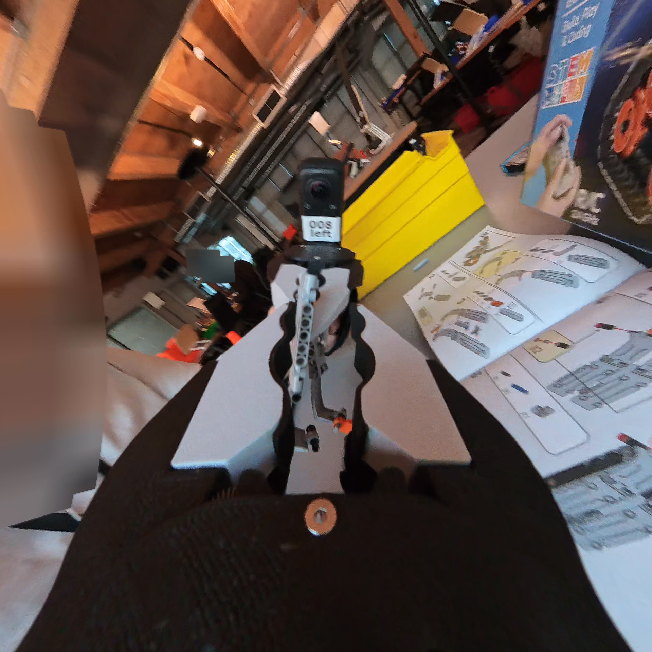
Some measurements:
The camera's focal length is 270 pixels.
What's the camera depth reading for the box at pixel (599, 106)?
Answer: 15.0 cm
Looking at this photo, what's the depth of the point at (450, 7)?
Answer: 237.2 cm
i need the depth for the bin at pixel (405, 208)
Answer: 37.1 cm
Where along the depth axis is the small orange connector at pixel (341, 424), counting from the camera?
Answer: 19.4 cm
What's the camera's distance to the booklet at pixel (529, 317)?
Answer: 18.4 cm
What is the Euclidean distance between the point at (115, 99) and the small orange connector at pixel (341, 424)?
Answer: 332.5 cm
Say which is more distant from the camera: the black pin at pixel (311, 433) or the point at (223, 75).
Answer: the point at (223, 75)
